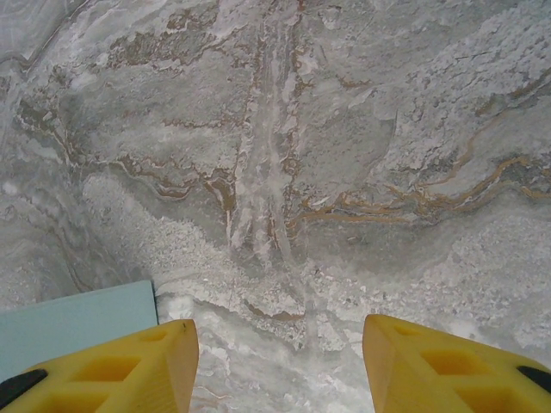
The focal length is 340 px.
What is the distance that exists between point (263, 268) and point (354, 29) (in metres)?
0.143

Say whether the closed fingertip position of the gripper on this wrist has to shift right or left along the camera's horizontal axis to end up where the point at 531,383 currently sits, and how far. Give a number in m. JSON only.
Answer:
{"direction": "right", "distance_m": 0.043}

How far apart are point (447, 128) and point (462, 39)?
42mm

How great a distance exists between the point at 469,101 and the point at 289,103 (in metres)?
0.093

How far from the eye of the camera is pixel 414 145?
0.533 ft

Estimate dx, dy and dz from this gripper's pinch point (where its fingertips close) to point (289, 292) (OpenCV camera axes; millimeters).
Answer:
(6, 13, 97)

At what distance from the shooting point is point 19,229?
346 mm

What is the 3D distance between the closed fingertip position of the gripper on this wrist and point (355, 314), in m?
0.090

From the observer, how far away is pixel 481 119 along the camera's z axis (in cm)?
14.9

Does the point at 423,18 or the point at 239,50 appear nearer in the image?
the point at 423,18

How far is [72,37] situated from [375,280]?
1.148 feet

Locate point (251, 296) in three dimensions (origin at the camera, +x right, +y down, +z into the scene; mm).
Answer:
(-15, 54, 202)

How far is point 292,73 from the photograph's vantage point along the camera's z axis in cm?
19.9

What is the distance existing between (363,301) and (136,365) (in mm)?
126

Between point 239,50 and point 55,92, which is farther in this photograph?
point 55,92

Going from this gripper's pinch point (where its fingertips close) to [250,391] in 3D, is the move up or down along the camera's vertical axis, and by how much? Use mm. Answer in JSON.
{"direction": "down", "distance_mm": 74}

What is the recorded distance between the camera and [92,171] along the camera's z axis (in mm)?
290

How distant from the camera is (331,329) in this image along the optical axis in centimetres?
17.7

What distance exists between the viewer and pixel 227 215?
0.215 meters

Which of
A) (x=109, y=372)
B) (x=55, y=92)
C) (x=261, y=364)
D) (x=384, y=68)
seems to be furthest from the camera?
(x=55, y=92)

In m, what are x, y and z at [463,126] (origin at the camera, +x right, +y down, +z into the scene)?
(0.086, -0.037, 0.153)

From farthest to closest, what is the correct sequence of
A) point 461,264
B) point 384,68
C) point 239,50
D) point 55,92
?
point 55,92, point 239,50, point 384,68, point 461,264

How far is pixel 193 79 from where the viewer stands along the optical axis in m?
0.237

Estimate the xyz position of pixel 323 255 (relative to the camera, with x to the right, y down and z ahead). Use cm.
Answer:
(2.5, 2.7, 18.2)

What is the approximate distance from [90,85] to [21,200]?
15.1cm

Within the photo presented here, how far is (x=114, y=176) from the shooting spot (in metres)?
0.274
